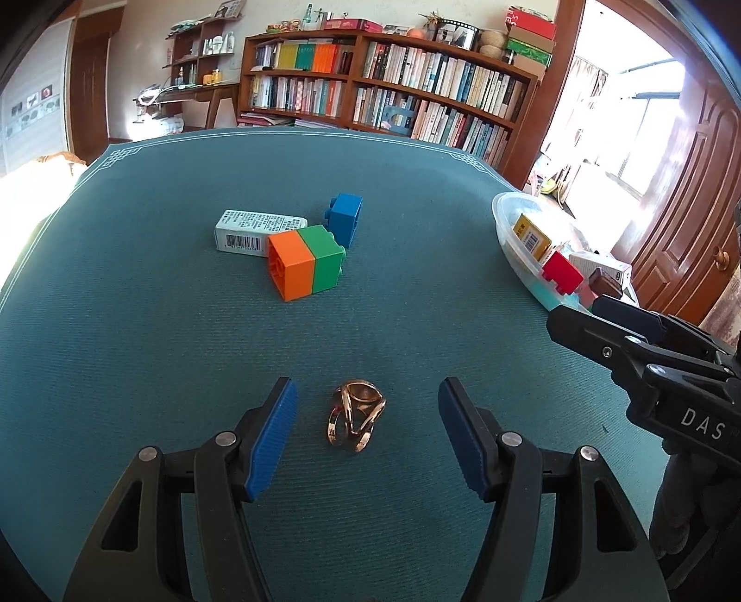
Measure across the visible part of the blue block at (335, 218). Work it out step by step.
Real size ≈ 2.5 cm
Edge pixels: (324, 216), (357, 224)
Size in the image = √((357 − 324)² + (224 − 216)²) = 34 px
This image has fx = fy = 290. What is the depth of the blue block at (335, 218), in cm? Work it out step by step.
Distance = focal length × real size ÷ size in the image = 290 × 2.5 ÷ 34 = 21.3 cm
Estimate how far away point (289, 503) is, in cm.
10.2
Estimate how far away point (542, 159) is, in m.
2.204
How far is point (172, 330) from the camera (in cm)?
14.2
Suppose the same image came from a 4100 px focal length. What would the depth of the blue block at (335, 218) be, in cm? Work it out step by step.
Distance = focal length × real size ÷ size in the image = 4100 × 2.5 ÷ 34 = 301.5 cm
